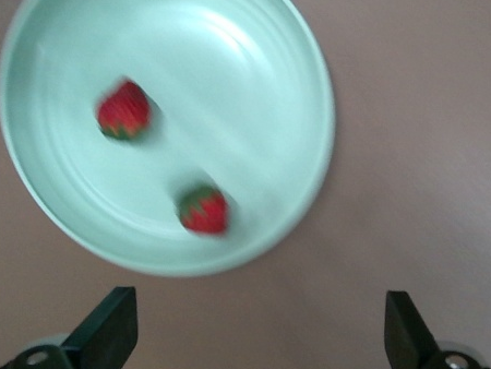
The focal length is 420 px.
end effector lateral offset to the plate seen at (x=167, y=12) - left 2.5 inches
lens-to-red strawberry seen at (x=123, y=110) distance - 9.9 inches
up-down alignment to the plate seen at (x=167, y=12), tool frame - up 5.5 inches
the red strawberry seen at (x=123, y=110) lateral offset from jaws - left 3.4 inches
